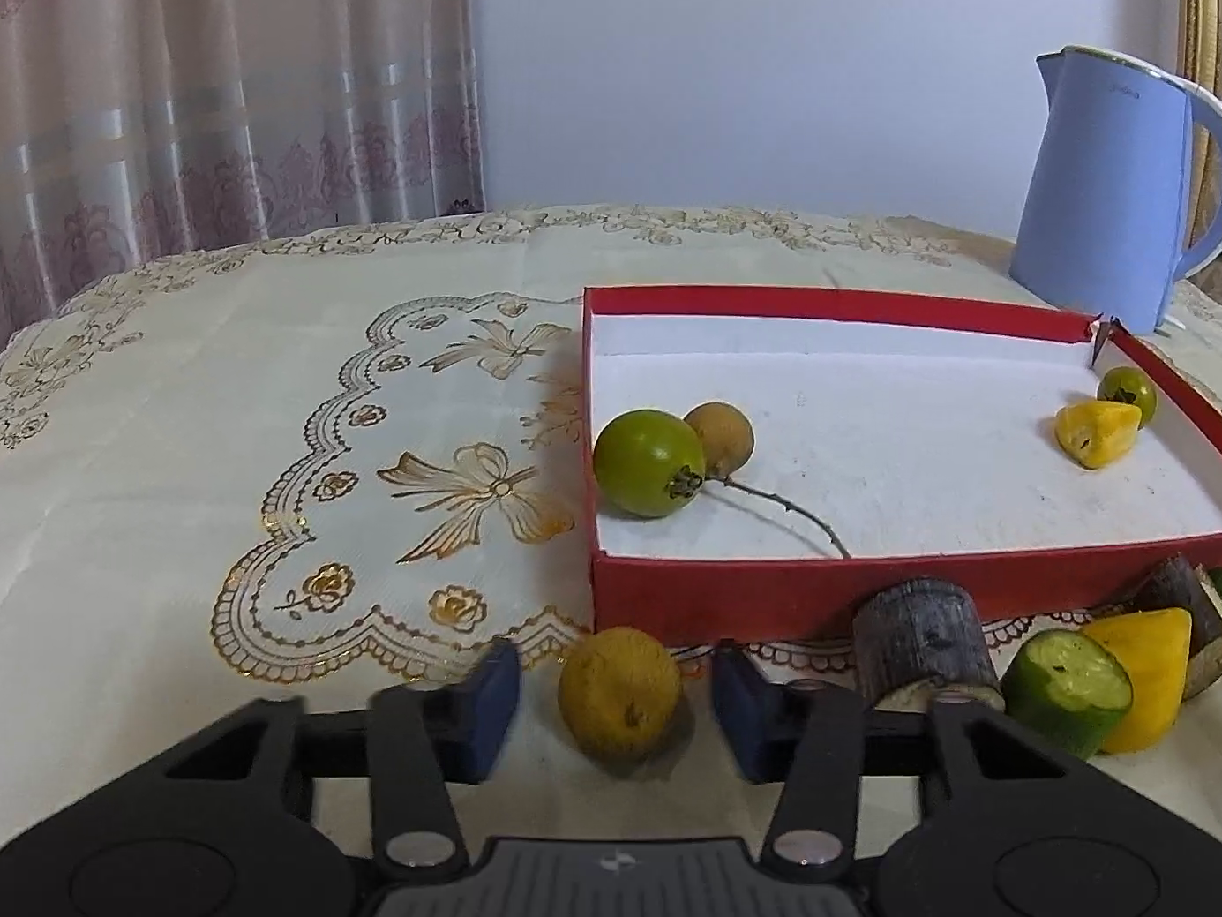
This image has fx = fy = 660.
Moving a pointer rightward across the image, is the blue kettle reached after the green round fruit at (648, 456)?
yes
Rotate the picture 90 degrees clockwise. Does the green round fruit at (648, 456) end up below or above the blue kettle?
above
In a camera coordinate system whose z axis points into the scene, would the blue kettle sit at a higher z than the green round fruit at (648, 456)?
yes
Suppose scene points in front of the lens get negative z values. Which object's z is the minimum of the two, the blue kettle or the green round fruit at (648, 456)?
the blue kettle
